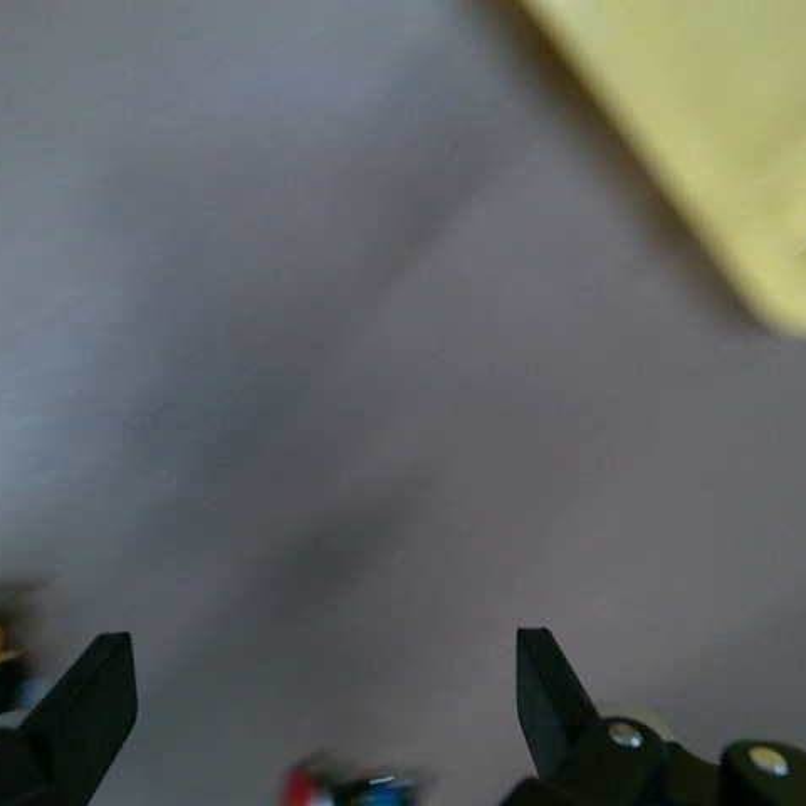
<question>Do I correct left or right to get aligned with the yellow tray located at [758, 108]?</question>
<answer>Right.</answer>
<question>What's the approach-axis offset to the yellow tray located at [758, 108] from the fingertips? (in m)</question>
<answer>That'd be 0.083 m.</answer>
